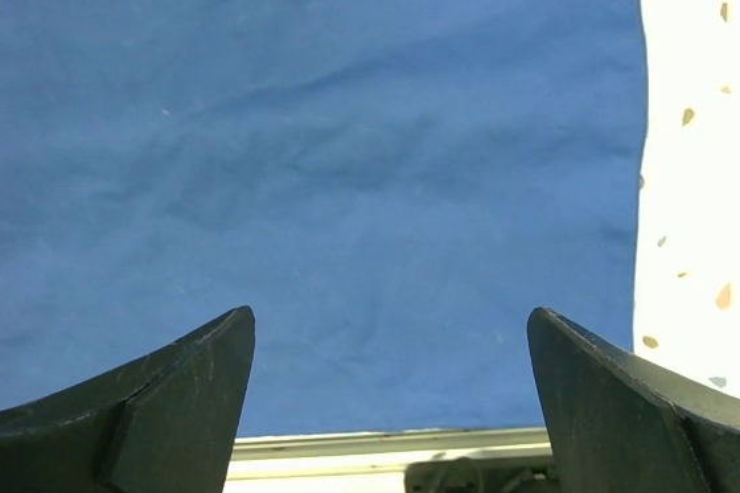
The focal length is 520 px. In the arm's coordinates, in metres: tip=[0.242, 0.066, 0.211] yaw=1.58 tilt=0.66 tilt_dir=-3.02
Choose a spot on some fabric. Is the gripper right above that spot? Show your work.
Fabric: pixel (365, 136)
Going straight down, the gripper lands at: (418, 217)
Error right in the image ≈ -0.034 m
Error up in the image ≈ 0.050 m
Image right, in the arm's axes = (cos(yaw), sin(yaw)) = (cos(1.58), sin(1.58)) = (-0.009, 1.000)
Image up, in the arm's axes = (-sin(yaw), cos(yaw)) = (-1.000, -0.009)
Move = error right · image right + error up · image up = -0.034 · (-0.009, 1.000) + 0.050 · (-1.000, -0.009) = (-0.050, -0.034) m
Target = tip + move = (0.242, 0.066) + (-0.050, -0.034) = (0.192, 0.032) m
Length of the move = √((-0.050)² + (-0.034)²) = 0.060 m
Lined up (within 0.02 m)? 0.060 ≥ 0.02, so no
